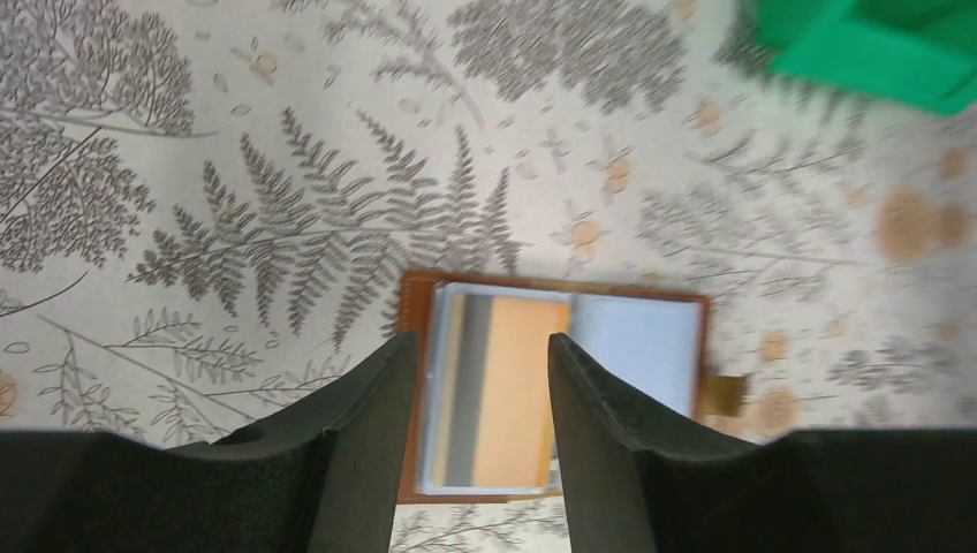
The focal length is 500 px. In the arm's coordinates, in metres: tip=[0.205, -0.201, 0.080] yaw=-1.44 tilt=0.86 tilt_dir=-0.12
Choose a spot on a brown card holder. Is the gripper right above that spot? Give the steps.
Brown card holder: pixel (418, 282)
Going straight down, the gripper lands at: (441, 317)
Gap right in the picture ≈ -0.008 m
Gap up in the picture ≈ 0.015 m
Picture right, in the arm's axes = (cos(yaw), sin(yaw)) = (cos(-1.44), sin(-1.44)) = (0.130, -0.991)
Picture up, in the arm's axes = (-sin(yaw), cos(yaw)) = (0.991, 0.130)
Move = gap right · picture right + gap up · picture up = -0.008 · (0.130, -0.991) + 0.015 · (0.991, 0.130) = (0.014, 0.010) m
Target = tip + move = (0.205, -0.201) + (0.014, 0.010) = (0.219, -0.191) m
Distance to move = √(0.014² + 0.010²) = 0.017 m
Lined up (within 0.02 m)? 0.017 < 0.02, so yes
